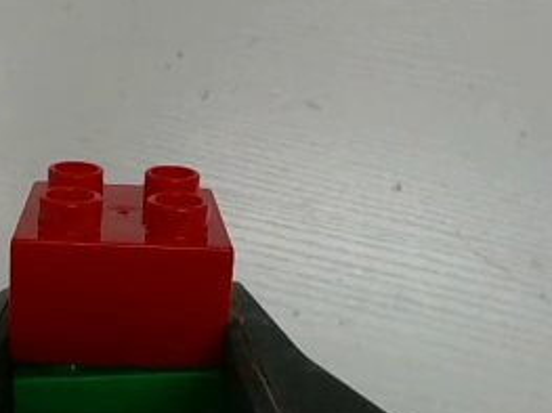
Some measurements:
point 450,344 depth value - 333 millimeters
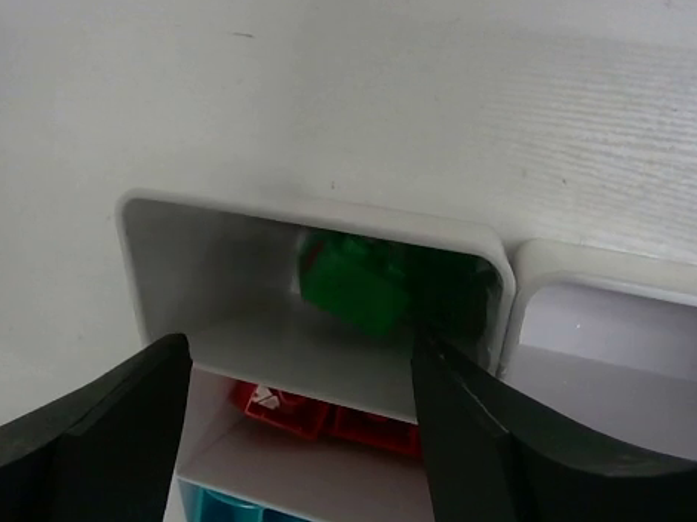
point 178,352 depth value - 138 millimeters
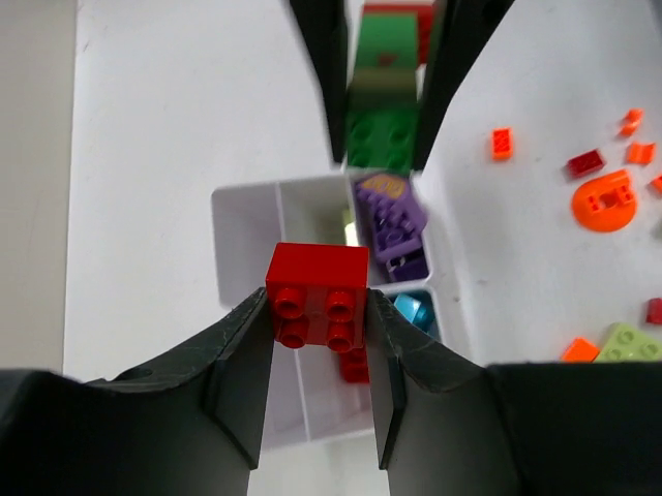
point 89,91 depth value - 588 millimeters
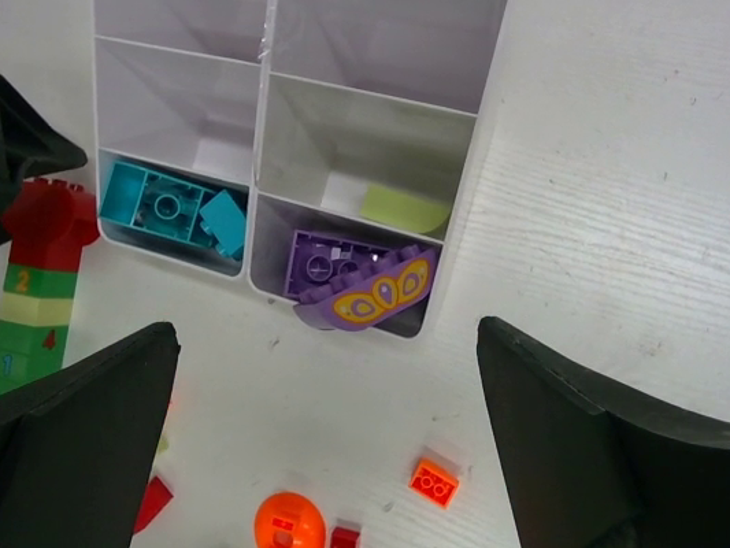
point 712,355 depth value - 294 millimeters
